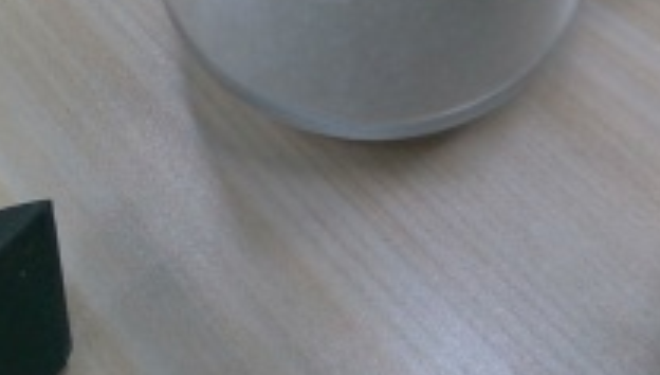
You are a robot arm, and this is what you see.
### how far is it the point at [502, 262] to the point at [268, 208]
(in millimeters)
45 millimeters

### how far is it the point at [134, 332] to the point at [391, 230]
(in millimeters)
50 millimeters

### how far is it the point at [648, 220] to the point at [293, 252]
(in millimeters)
68 millimeters

